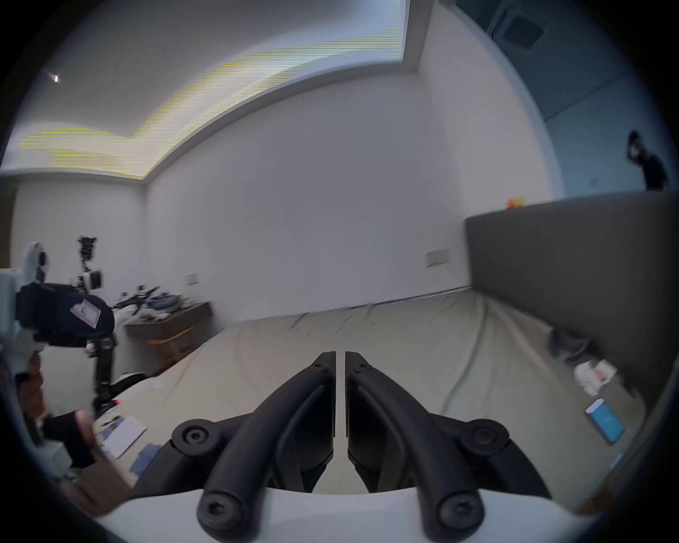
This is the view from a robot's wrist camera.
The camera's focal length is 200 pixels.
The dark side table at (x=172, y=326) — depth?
47.5 inches

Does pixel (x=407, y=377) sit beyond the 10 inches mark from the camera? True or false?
True

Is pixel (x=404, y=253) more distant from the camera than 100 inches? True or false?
False

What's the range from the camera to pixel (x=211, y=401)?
23.5 inches

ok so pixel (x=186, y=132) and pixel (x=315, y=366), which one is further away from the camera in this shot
Pixel (x=186, y=132)

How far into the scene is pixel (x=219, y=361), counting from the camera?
37.3 inches

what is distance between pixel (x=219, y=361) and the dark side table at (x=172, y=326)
27.7 inches

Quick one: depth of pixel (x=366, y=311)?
53.3 inches

